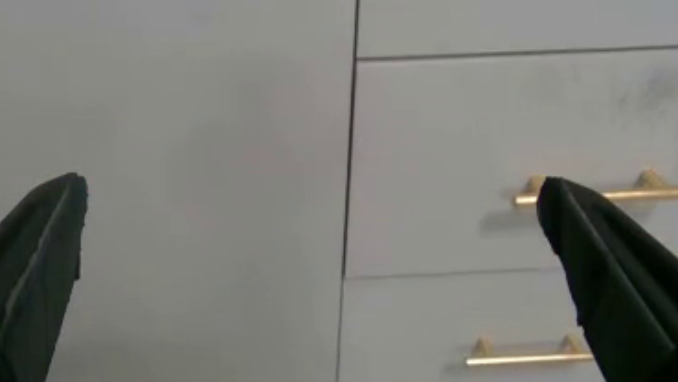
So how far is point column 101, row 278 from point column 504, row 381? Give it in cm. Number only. 46.0
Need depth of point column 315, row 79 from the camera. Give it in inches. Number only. 16.7
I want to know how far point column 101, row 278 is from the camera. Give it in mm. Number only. 536
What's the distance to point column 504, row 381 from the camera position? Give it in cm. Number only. 70.4
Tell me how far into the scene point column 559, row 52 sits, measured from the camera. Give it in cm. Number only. 43.9
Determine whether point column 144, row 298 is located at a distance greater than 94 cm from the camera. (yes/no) no
